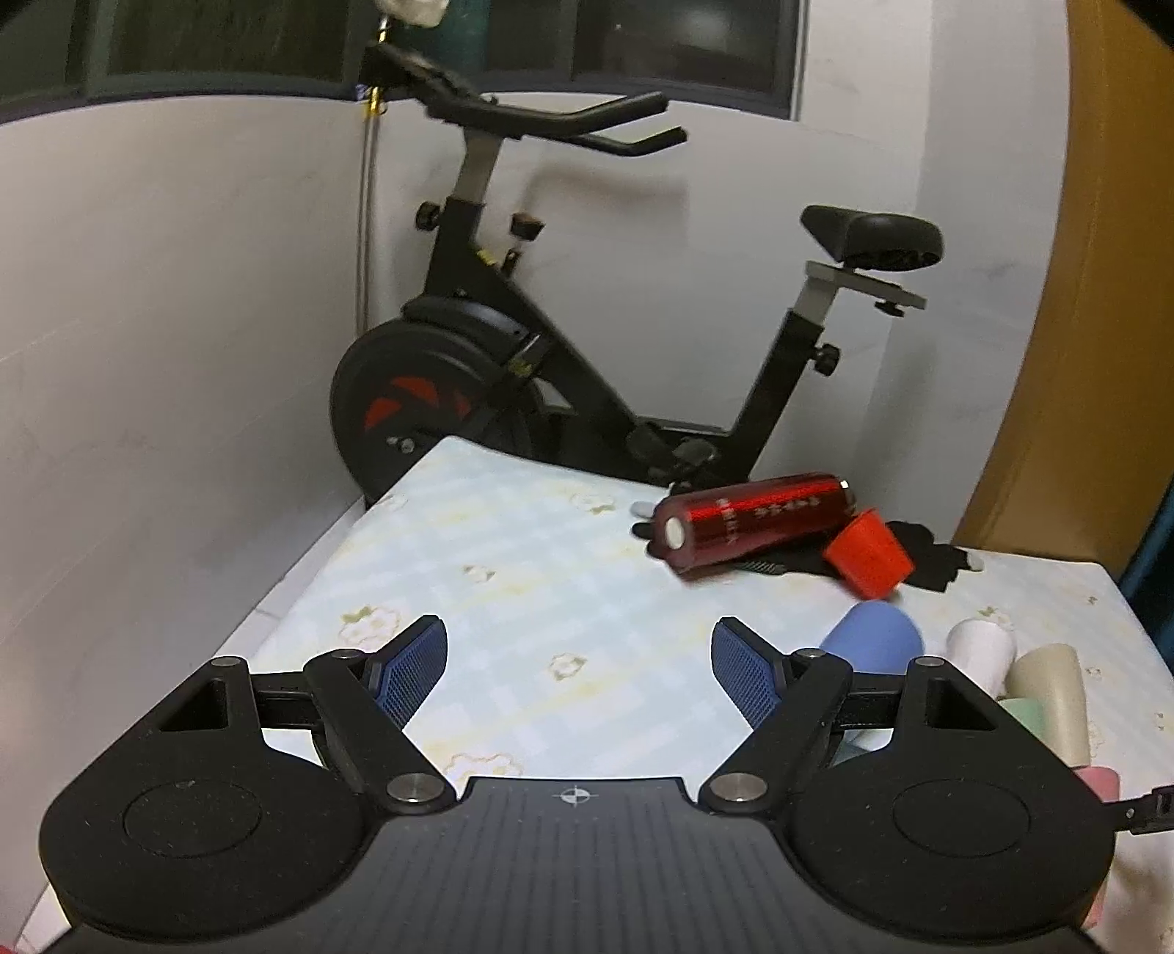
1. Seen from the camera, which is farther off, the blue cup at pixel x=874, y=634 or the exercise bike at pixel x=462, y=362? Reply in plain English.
Between the blue cup at pixel x=874, y=634 and the exercise bike at pixel x=462, y=362, the greater distance from the camera belongs to the exercise bike.
